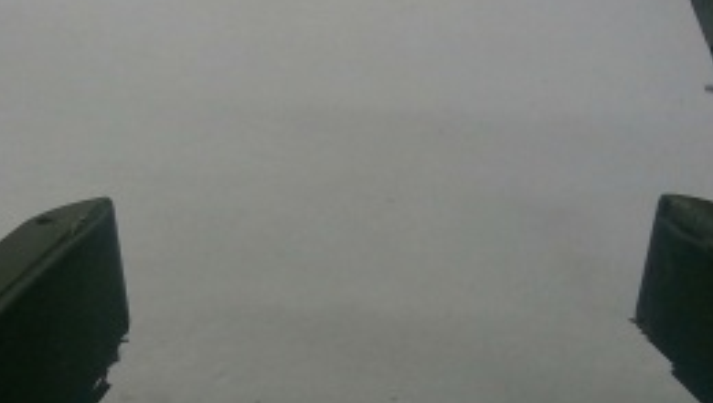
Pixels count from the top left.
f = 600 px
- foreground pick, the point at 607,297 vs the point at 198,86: the point at 607,297
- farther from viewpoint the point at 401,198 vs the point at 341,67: the point at 341,67
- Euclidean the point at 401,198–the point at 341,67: 4.9 cm
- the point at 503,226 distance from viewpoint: 14.7 cm
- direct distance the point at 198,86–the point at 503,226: 9.4 cm
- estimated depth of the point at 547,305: 13.5 cm
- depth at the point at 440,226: 14.7 cm
